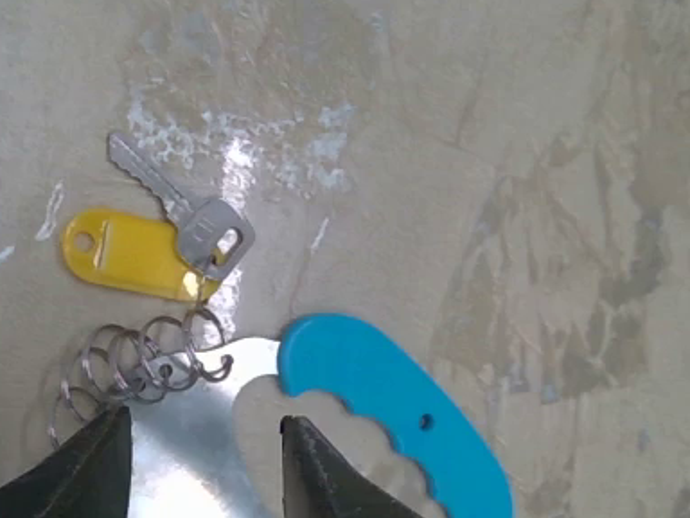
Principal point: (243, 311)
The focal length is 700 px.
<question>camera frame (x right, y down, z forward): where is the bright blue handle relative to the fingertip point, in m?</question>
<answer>[0.038, -0.010, 0.079]</answer>
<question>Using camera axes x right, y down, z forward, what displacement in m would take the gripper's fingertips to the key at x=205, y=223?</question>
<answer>[-0.003, -0.051, 0.066]</answer>
